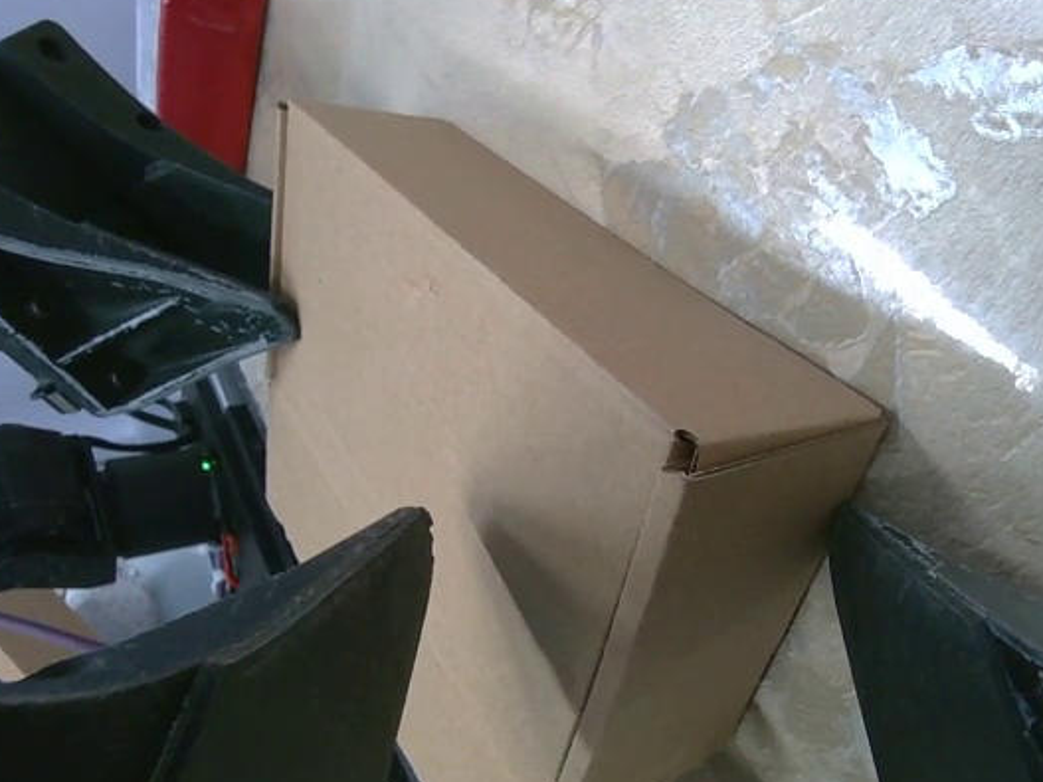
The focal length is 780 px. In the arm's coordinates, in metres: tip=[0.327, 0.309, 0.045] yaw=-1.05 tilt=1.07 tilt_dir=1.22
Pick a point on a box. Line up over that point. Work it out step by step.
Box: pixel (630, 464)
Where the gripper would land: (627, 519)
Gap right in the image ≈ 0.023 m
Gap up in the image ≈ 0.017 m
Image right, in the arm's axes = (cos(yaw), sin(yaw)) = (cos(-1.05), sin(-1.05)) = (0.498, -0.867)
Image up, in the arm's axes = (-sin(yaw), cos(yaw)) = (0.867, 0.498)
Move = gap right · image right + gap up · image up = 0.023 · (0.498, -0.867) + 0.017 · (0.867, 0.498) = (0.026, -0.011) m
Goal = tip + move = (0.327, 0.309) + (0.026, -0.011) = (0.353, 0.298) m
Distance to move = √(0.026² + (-0.011)²) = 0.028 m
Lined up before the move (within 0.02 m)? 0.028 ≥ 0.02, so no
